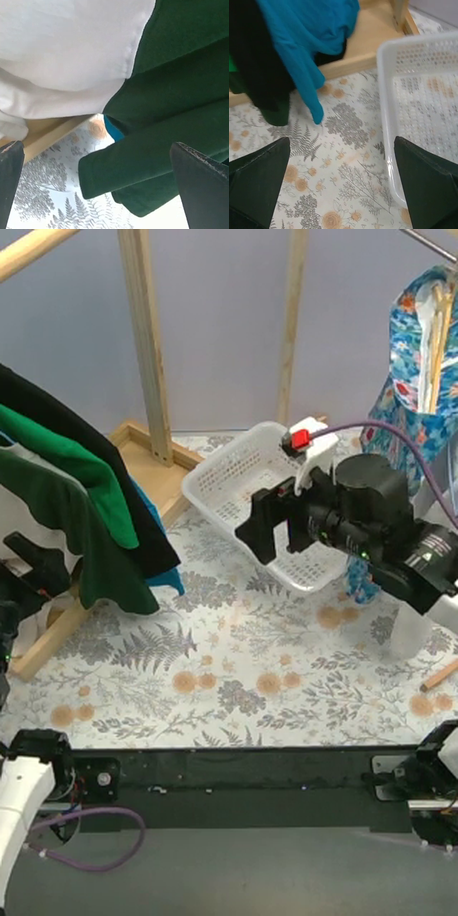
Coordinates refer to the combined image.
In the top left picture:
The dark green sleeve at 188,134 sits 18 centimetres from the camera.
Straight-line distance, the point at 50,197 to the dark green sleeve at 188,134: 28 centimetres.
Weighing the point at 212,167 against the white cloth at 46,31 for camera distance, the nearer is the point at 212,167.
